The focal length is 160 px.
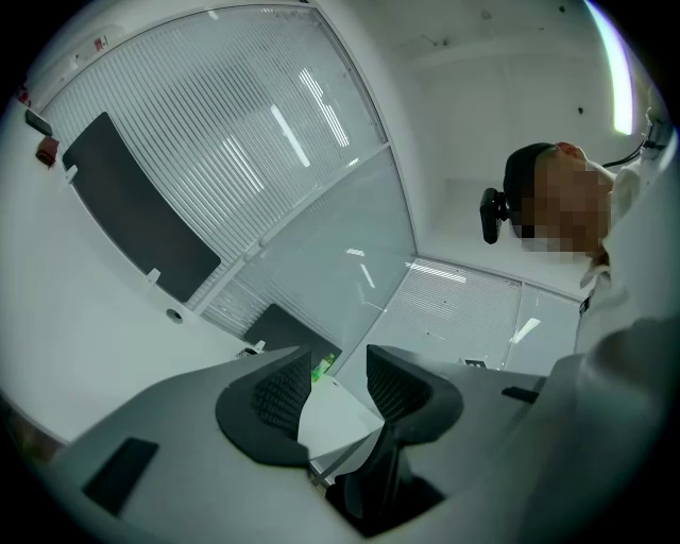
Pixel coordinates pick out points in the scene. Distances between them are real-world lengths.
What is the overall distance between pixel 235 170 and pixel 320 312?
904mm

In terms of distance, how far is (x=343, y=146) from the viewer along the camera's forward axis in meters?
0.83

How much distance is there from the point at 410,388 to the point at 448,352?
4.807 ft

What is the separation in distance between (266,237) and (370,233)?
75.9 cm

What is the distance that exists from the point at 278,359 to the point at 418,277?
5.958 feet

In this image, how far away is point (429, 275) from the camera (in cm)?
160.9

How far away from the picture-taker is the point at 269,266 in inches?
28.86

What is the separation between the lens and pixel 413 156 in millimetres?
1320

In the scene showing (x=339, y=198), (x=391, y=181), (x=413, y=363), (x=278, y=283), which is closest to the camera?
(x=413, y=363)

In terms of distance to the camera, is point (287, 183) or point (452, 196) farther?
point (452, 196)

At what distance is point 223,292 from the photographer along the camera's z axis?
0.61m

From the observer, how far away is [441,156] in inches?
72.28

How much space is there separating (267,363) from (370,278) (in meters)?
1.27

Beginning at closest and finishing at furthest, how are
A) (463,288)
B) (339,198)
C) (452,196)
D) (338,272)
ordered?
(339,198), (338,272), (463,288), (452,196)

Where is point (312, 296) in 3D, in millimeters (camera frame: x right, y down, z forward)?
(-164, 163, 956)

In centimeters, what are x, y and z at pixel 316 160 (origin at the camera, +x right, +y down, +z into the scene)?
(-12.6, -57.8, 74.8)

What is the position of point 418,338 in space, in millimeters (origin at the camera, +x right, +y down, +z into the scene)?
(686, 602, 1268)

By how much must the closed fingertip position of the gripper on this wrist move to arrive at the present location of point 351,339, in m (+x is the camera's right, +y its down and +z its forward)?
(0.091, 0.561, 1.241)

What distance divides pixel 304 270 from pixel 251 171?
0.55 metres

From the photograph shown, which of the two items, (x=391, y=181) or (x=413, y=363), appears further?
(x=391, y=181)

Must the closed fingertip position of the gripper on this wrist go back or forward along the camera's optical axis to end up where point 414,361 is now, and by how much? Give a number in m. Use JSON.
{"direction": "back", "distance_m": 0.042}

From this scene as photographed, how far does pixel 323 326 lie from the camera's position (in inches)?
42.62

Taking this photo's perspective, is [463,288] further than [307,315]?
Yes

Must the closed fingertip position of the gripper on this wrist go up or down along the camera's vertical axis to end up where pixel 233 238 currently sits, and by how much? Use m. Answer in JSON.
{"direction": "up", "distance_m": 0.186}

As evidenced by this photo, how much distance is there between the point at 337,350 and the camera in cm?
119.1

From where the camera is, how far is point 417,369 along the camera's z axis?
6.1 centimetres

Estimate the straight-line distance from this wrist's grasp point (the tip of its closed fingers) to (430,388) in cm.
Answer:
6.8
